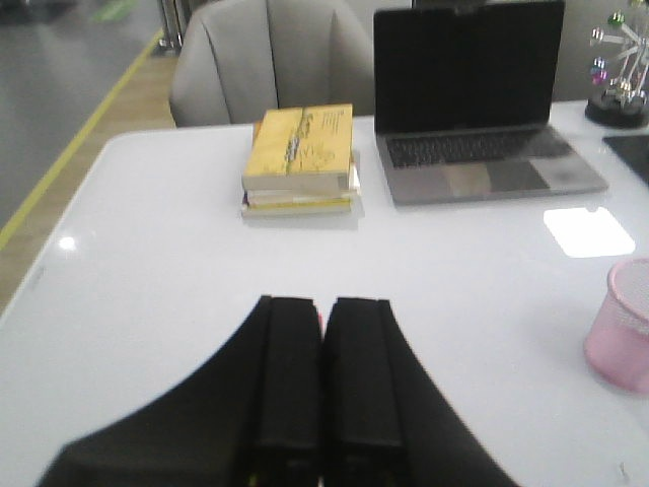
closer to camera: the spot at <462, 457> or the spot at <615, 184>? -> the spot at <462, 457>
Given 3 cm, is the spot at <141, 472> nearer the camera than that? Reply YES or NO. -> NO
Which is the more faraway one, the spot at <25, 300> or the spot at <356, 450>? -> the spot at <25, 300>
Given the spot at <320, 184> and the spot at <216, 69>, return the one closer to the camera. -> the spot at <320, 184>
Give an estimate of the distance between the spot at <462, 457> and the spot at <356, 450>. -> 1.4 cm
How far apart are the spot at <615, 184> and the spot at <216, 69> in real space, point to point? -> 81.0 cm
